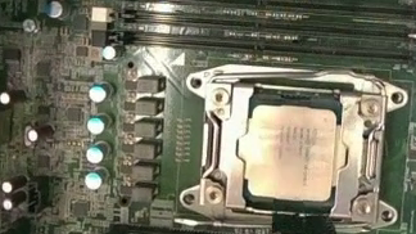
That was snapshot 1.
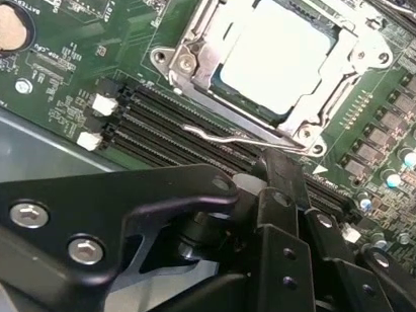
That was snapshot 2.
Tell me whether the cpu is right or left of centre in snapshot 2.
right

